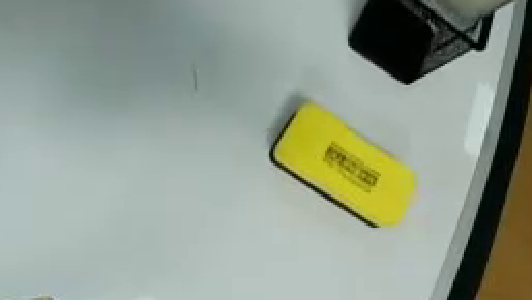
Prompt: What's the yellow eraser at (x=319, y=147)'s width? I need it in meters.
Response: About 0.052 meters

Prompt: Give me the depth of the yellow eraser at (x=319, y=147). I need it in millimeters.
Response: About 317 millimeters

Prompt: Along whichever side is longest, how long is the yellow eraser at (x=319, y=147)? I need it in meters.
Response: About 0.111 meters

